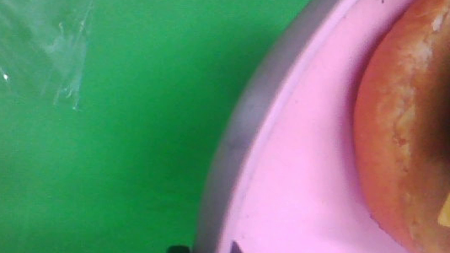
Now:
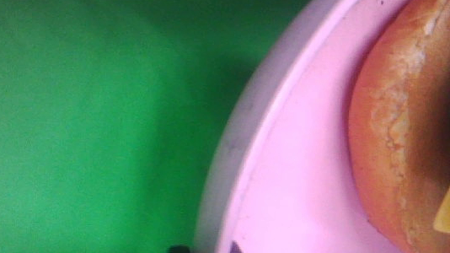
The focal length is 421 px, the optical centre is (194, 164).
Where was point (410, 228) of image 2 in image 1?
moved
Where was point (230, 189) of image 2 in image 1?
moved
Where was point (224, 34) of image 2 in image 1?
out of view
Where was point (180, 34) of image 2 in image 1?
out of view
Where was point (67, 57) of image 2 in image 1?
out of view
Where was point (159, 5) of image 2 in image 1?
out of view
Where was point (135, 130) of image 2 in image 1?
out of view
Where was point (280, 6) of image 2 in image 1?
out of view
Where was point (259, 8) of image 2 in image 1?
out of view
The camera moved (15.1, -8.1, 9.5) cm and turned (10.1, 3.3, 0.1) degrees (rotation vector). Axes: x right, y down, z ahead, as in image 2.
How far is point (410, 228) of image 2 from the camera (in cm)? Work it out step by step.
Same point in image 1: it moved, so can't triangulate
Depth ≈ 13.4 cm
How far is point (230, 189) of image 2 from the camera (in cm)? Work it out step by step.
Same point in image 1: it moved, so can't triangulate
Depth ≈ 9.1 cm
